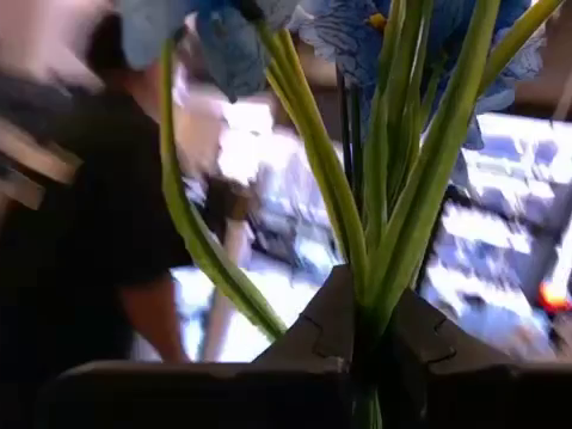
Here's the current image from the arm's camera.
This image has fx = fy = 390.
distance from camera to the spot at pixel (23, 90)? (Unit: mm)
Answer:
2522 mm
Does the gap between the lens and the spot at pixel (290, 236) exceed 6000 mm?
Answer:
No
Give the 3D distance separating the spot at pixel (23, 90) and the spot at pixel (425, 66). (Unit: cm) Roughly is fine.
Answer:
300 cm
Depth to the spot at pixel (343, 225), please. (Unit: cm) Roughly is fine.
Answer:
10 cm
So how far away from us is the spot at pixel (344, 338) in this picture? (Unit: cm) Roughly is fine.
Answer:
7 cm
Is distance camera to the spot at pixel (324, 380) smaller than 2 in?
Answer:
Yes
